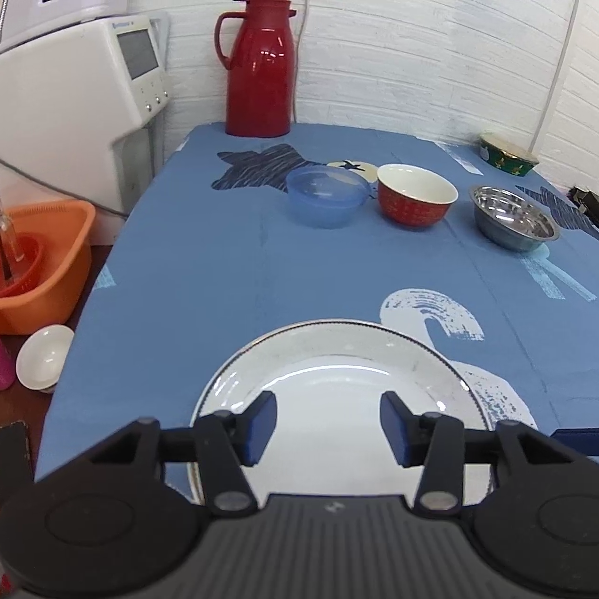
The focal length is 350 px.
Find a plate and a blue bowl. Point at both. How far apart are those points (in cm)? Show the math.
Plate: at (327, 371), depth ≈ 24.3 cm
Blue bowl: at (320, 185), depth ≈ 43.7 cm
Difference in the image plane ≈ 20.6 cm
Depth difference = 43.7 − 24.3 = 19.4 cm
Total distance = √(difference in the image plane² + depth difference²) = √(20.6² + 19.4²) = 28.3 cm
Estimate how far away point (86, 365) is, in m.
0.232
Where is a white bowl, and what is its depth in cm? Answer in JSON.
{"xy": [419, 184], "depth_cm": 46.3}
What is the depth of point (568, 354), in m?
0.327
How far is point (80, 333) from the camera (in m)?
0.250
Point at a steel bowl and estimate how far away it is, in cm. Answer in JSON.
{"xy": [529, 224], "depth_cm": 47.2}
